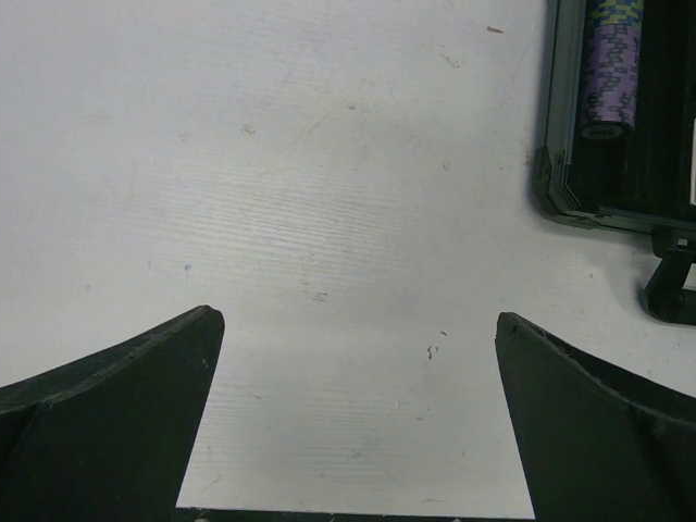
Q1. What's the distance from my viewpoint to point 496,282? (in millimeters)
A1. about 326 mm

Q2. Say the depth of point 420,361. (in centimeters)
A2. about 31.7 cm

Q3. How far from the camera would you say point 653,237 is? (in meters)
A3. about 0.309 m

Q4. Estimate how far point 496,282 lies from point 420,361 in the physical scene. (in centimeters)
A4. about 7.8 cm

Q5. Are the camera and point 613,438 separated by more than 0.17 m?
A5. no

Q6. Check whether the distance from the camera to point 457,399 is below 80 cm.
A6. yes

